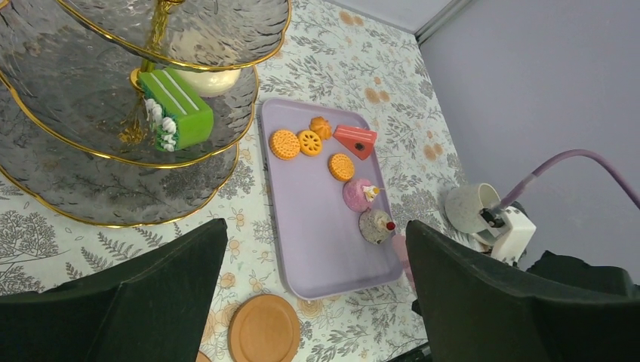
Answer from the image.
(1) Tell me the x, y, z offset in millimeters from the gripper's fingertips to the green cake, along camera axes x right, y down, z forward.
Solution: [-109, -75, 103]
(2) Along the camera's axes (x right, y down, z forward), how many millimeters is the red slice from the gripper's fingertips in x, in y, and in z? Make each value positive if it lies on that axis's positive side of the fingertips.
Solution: [62, -96, 404]
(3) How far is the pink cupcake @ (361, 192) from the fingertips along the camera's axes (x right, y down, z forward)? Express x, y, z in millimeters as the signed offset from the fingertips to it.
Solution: [65, -6, 364]
